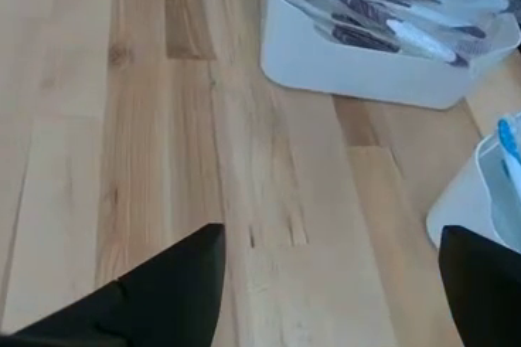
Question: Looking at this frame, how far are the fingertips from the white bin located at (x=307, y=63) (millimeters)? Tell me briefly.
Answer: 258 mm in a straight line.

